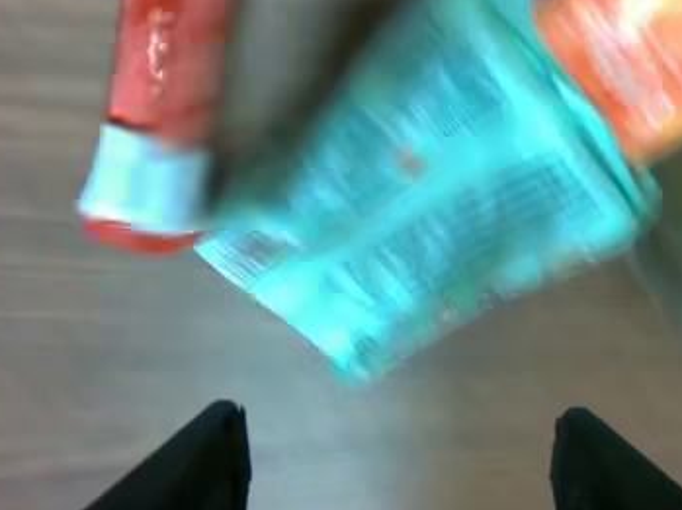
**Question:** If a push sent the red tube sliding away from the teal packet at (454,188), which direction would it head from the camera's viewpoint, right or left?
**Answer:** left

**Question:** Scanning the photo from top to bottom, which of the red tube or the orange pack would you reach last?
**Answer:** the red tube

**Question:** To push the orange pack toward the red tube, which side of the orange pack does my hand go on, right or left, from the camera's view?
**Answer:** right

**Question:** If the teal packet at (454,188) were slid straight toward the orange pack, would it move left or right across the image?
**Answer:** right

